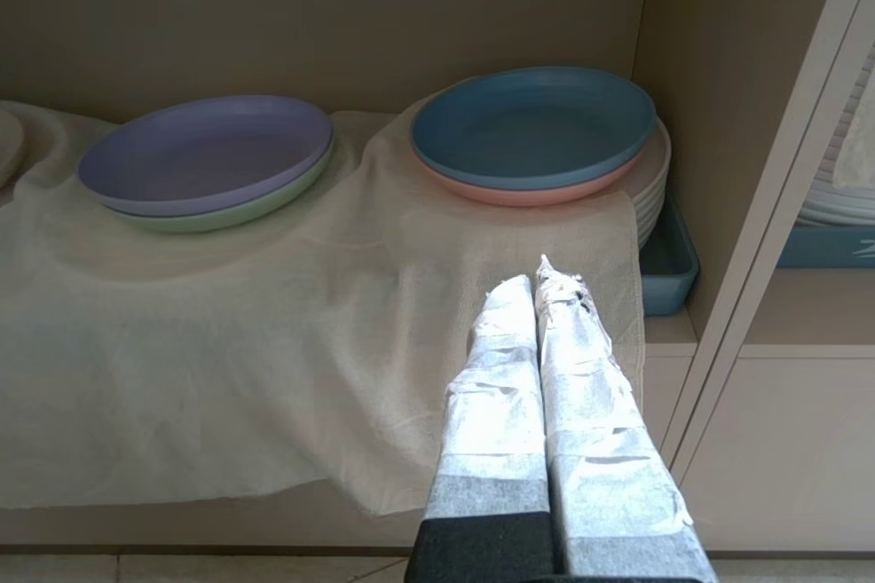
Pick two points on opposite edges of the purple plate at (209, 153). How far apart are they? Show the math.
True size: about 18.7 cm
Edge pixels: (83, 183), (331, 126)
Size in pixels = sqrt((331 - 83)^2 + (183 - 126)^2) = 254 px
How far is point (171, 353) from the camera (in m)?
0.411
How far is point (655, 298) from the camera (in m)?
0.432
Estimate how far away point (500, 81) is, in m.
0.528
